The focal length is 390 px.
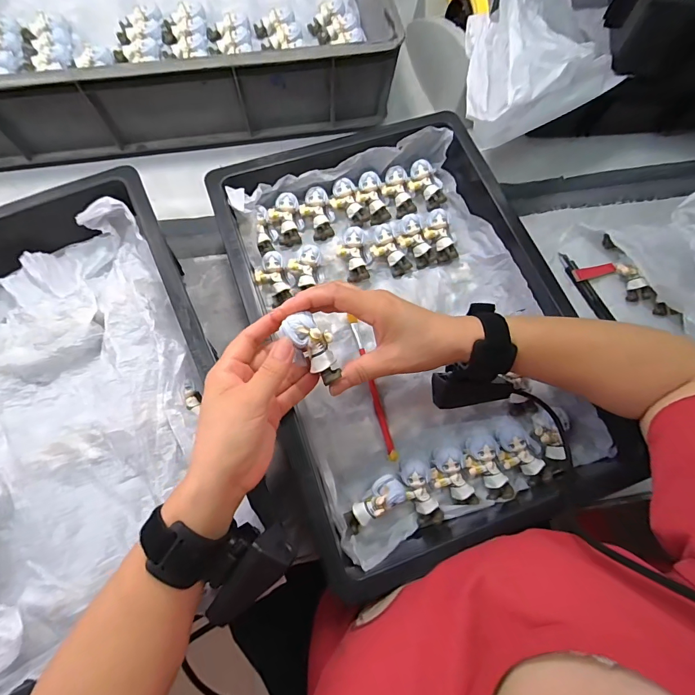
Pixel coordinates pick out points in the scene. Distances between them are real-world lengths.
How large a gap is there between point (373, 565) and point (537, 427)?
211 mm

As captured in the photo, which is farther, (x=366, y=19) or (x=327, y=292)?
(x=366, y=19)

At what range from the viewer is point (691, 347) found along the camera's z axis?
0.933ft

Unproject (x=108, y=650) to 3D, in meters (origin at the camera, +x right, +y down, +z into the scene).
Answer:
(-0.147, 0.187, 0.237)

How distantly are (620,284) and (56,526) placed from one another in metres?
0.653

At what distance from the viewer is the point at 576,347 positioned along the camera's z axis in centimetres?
31.6

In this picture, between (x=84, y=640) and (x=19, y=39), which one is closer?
(x=84, y=640)

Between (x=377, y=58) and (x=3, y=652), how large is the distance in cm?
67.4

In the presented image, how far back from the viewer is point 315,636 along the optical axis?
0.447m

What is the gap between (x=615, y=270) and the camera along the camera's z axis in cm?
47.1

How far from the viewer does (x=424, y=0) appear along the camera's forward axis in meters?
0.553

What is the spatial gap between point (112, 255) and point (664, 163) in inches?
28.21

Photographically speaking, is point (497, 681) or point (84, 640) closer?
point (497, 681)

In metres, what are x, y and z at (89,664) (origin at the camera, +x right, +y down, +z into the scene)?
(-0.155, 0.191, 0.233)

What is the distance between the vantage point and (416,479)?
1.192 ft

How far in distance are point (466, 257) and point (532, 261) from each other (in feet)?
0.269

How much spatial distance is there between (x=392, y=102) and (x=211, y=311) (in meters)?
0.412

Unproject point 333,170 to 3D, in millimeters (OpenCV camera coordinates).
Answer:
(-16, -209, 455)

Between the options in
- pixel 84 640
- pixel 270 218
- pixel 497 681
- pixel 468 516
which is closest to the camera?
pixel 497 681

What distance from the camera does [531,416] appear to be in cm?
40.1

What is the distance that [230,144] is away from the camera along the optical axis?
544 millimetres

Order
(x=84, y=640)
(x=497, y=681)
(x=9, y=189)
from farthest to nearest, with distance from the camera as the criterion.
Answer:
(x=9, y=189) → (x=84, y=640) → (x=497, y=681)

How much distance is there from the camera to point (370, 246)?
460 millimetres
